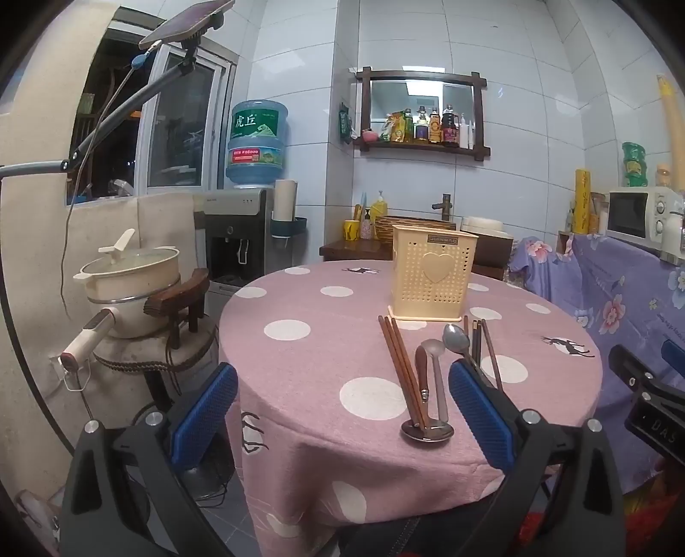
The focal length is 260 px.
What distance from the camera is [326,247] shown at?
3.740 ft

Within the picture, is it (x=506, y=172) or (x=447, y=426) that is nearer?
(x=447, y=426)

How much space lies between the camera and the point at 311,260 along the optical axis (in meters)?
1.245

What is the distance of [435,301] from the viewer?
1.414 feet

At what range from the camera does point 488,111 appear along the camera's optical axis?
1081 millimetres

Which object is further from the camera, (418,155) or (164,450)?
(418,155)

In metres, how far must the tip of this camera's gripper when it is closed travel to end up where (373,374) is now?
0.179

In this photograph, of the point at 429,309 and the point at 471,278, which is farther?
the point at 471,278

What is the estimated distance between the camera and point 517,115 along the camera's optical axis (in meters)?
1.024

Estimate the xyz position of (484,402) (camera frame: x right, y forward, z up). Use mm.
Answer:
(47, 73, -38)

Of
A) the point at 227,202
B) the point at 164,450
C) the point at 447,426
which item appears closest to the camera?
the point at 164,450

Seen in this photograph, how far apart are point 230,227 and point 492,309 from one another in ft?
3.215

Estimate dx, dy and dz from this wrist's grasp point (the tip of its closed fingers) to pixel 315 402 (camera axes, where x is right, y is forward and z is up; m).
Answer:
(-0.027, 0.113, -0.079)

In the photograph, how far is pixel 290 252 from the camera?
48.46 inches

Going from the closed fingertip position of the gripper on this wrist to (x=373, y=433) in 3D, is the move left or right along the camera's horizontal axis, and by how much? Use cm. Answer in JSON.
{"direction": "right", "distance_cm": 2.8}

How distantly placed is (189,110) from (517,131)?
1747 millimetres

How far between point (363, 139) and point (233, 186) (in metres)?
0.748

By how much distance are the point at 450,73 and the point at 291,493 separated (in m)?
1.821

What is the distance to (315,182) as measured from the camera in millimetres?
1131

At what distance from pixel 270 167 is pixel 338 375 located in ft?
3.233

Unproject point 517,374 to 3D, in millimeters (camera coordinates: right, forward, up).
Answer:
(230, 277, -114)

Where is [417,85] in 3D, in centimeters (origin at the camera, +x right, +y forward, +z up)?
(44.0, 116.8, 119.9)

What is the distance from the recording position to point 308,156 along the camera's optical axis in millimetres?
1101

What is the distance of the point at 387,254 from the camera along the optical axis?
3.478ft

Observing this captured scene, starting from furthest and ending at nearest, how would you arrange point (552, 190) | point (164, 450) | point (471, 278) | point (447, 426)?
point (552, 190) > point (471, 278) > point (447, 426) > point (164, 450)

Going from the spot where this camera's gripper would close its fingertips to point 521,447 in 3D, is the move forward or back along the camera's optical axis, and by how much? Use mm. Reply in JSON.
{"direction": "back", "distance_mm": 81}

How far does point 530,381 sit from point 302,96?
4.473 ft
